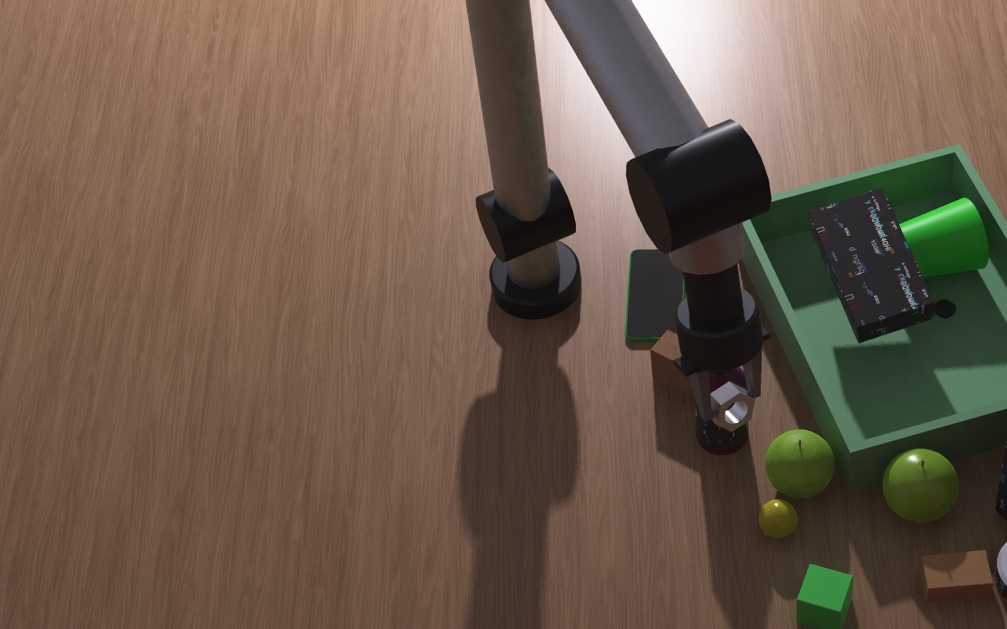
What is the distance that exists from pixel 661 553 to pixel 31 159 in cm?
111.8

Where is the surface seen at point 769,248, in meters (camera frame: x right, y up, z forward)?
(0.339, 0.085, 2.360)

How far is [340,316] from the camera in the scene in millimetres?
2375

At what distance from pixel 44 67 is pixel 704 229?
1.49 metres

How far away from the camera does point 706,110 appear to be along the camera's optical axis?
2534mm

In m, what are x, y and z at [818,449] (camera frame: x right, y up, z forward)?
(0.354, -0.152, 2.078)

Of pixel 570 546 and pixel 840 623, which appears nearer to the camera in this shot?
pixel 840 623

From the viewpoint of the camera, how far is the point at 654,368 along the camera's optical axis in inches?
87.86

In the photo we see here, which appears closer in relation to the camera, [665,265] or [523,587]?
[523,587]

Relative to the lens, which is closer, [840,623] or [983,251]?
[840,623]

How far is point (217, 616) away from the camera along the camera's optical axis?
2109 mm

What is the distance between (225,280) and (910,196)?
0.90 metres

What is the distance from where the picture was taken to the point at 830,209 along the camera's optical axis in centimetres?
223.6

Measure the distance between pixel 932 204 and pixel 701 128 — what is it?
873 mm

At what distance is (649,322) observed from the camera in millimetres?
2298

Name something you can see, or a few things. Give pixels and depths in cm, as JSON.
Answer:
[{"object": "ball", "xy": [778, 518], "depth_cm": 205.9}, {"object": "key", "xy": [944, 308], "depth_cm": 226.1}]

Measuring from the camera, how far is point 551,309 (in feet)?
7.61

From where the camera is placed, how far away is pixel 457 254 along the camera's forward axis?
2.42 metres
